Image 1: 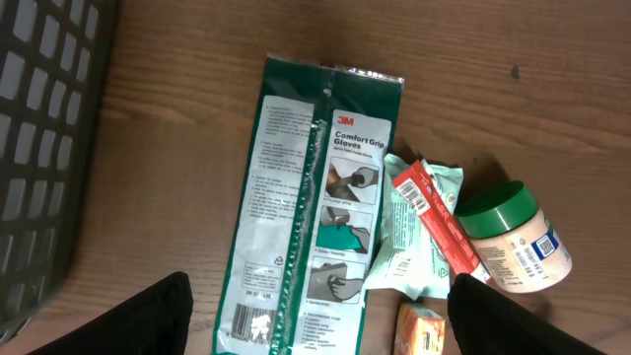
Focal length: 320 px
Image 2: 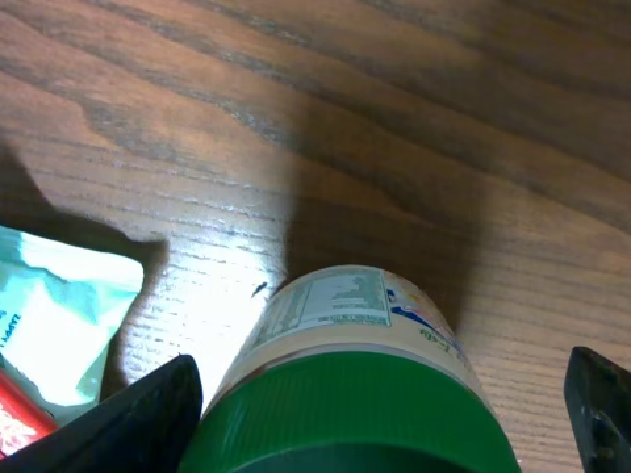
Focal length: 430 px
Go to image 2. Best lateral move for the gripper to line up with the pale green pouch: left.
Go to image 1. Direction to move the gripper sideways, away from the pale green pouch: left.
